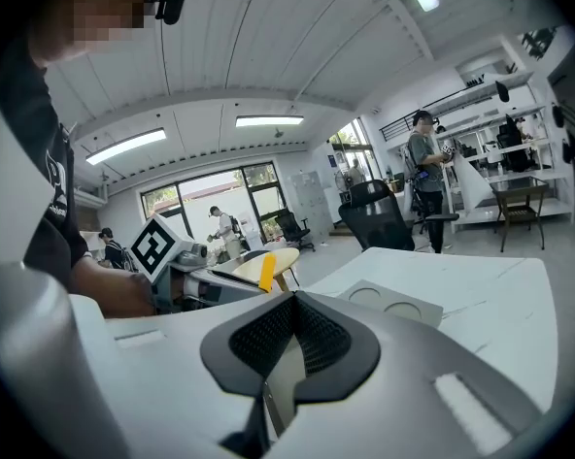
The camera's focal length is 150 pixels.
Along the depth axis, the spot at (x=422, y=140) lies beyond the yellow handle seen at (x=267, y=271) by 2.4 ft.
Looking through the camera, the spot at (x=308, y=146) is about 13.6 ft away.
As the crow flies, the spot at (x=387, y=283) to the yellow handle seen at (x=267, y=271) is 1.3 ft.
